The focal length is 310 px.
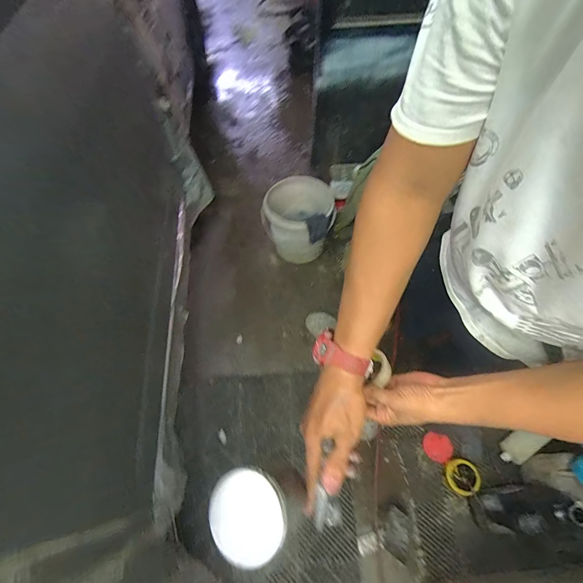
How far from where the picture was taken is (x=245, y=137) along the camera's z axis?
1881 millimetres

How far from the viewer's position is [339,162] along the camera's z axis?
1.441 metres

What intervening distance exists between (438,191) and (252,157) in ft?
5.602

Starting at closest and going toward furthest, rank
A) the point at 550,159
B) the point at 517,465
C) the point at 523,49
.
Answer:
the point at 523,49
the point at 550,159
the point at 517,465

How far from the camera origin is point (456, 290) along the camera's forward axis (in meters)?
0.541

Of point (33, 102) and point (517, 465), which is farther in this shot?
point (517, 465)

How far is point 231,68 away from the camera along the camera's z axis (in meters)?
2.133

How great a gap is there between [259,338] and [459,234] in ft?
3.489

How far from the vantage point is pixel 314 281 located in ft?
4.863

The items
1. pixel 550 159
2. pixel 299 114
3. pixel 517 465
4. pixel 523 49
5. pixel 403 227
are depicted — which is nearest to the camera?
pixel 523 49

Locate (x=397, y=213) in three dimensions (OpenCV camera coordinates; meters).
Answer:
(0.113, -0.083, 0.328)

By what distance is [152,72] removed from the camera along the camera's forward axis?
1053 mm

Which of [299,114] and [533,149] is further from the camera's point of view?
[299,114]

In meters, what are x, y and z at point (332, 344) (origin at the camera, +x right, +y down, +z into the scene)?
(0.052, 0.068, 0.398)

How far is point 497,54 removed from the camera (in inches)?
8.27

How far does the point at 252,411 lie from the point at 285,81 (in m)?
2.016

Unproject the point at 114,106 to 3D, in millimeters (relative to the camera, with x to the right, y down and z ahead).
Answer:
(-561, -584, 977)

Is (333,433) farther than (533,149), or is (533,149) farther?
(333,433)

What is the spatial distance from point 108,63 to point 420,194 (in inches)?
38.51

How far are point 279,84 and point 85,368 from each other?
1994mm

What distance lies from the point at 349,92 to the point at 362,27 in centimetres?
26.0

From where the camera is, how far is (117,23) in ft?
2.545

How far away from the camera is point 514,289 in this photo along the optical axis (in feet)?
1.073
